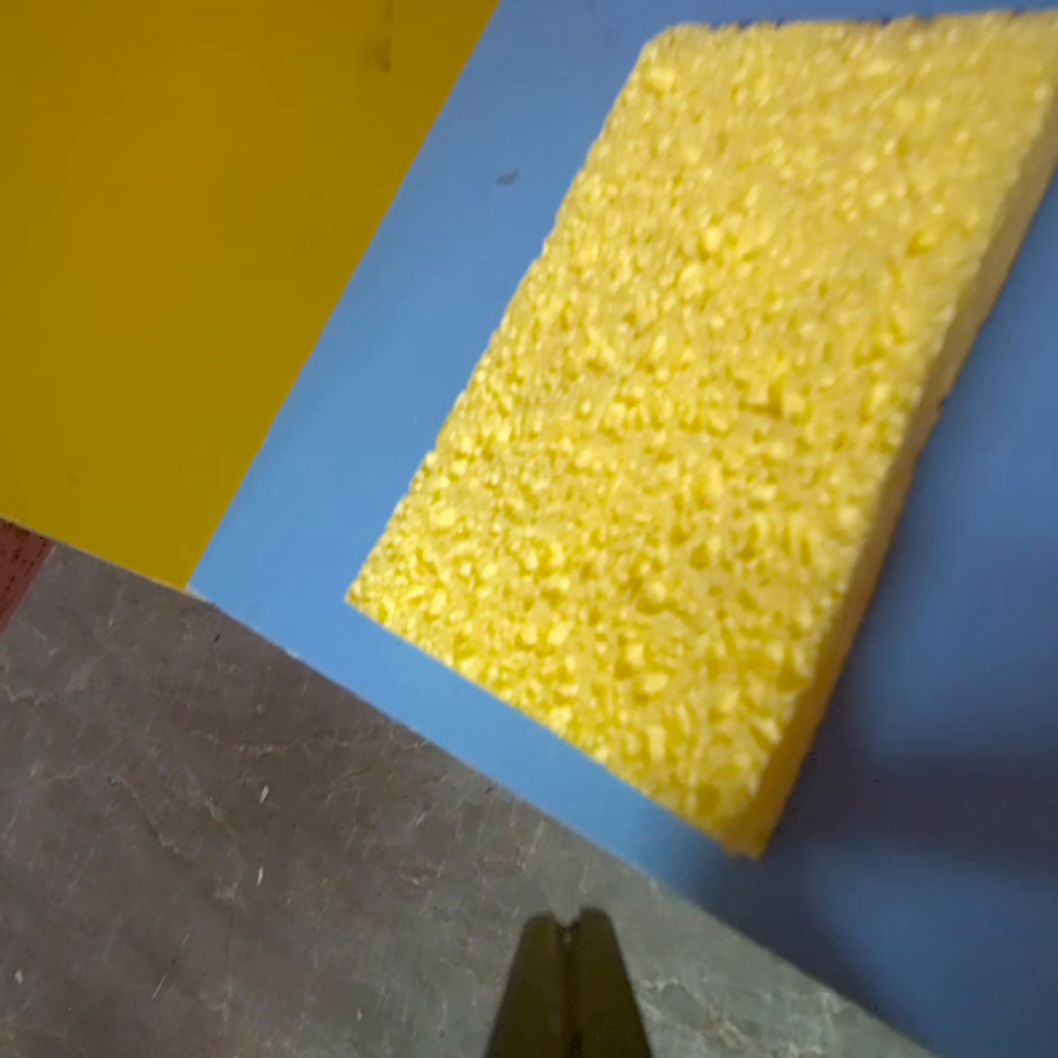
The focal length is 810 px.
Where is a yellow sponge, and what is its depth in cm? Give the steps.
Pixel: (627, 553)
Opposite edges: (553, 729), (853, 23)
Span in the image = √((853 − 553)² + (729 − 23)²) = 767 px
Actual span ≈ 12.0 cm
Depth = focal length × actual span / span in the image = 810 × 12.0 / 767 = 12.7 cm
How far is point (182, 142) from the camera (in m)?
0.16
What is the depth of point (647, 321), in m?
0.14
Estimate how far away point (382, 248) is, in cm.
20.1
